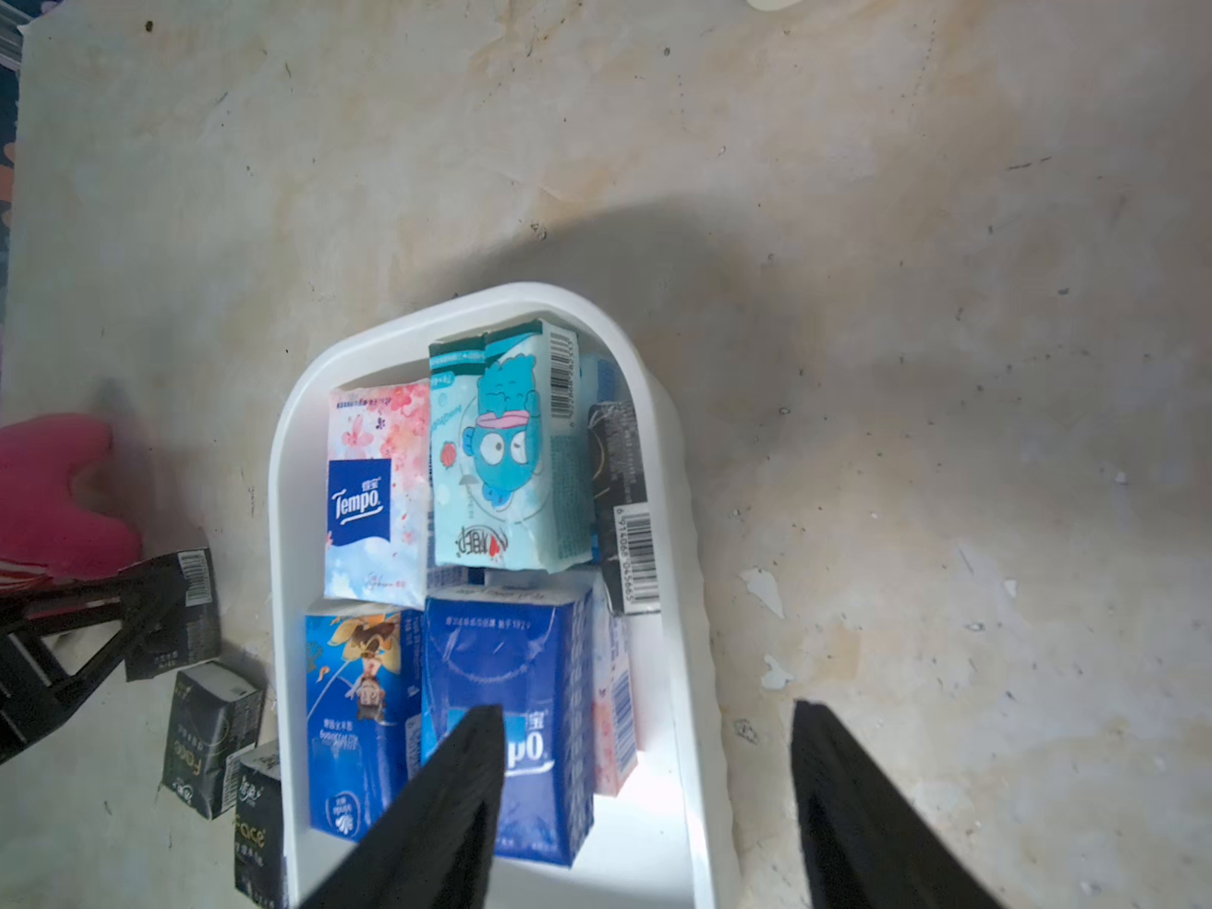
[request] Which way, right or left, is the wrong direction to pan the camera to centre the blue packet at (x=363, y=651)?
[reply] Right.
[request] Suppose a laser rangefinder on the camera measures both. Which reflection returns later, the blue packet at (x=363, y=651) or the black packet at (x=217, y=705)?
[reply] The black packet.
